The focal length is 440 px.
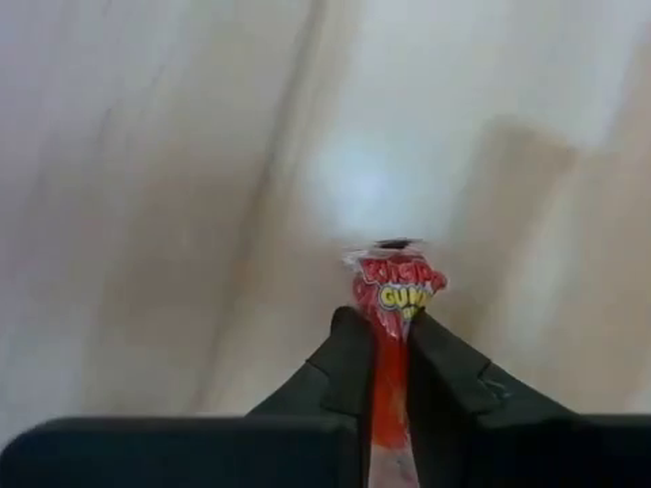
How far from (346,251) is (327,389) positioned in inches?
2.71

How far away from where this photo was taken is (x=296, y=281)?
5.10 inches

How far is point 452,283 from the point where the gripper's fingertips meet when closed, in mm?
38

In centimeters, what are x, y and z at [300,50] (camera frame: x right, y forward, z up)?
(-0.7, 12.7, 5.5)

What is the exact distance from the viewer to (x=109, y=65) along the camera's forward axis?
0.393 feet

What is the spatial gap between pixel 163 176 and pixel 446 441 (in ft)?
0.323

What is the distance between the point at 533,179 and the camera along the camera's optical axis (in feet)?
0.455

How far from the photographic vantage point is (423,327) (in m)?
0.090

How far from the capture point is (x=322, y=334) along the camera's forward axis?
0.131 metres

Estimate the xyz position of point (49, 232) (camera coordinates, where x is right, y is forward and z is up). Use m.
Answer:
(-0.074, 0.120, 0.003)

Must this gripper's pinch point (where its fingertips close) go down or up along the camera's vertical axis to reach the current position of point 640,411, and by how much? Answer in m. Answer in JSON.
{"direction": "down", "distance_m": 0.039}

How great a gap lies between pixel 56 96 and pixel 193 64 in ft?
0.119

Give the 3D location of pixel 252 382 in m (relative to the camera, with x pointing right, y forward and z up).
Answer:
(-0.021, 0.129, -0.041)

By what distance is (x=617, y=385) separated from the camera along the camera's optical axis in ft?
0.482

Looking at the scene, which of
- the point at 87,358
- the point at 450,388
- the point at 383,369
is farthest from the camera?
the point at 87,358

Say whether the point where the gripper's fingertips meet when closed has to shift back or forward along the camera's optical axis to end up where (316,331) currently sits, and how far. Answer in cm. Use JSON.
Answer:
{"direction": "forward", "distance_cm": 2.2}

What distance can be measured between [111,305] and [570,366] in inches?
5.72

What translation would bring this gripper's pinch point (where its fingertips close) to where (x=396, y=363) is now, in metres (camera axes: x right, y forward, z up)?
(0.000, -0.016, -0.005)

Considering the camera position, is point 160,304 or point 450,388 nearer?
point 450,388

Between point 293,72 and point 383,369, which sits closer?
point 383,369

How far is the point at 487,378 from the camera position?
6.7cm

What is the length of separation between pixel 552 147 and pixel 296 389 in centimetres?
12.0

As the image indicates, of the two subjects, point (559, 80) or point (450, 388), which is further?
point (559, 80)

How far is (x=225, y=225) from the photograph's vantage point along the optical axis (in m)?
0.126

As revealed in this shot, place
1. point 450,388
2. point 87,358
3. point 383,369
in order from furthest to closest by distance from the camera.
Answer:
point 87,358 → point 383,369 → point 450,388

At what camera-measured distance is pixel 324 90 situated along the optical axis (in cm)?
12.8

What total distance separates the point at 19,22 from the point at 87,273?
0.067 metres
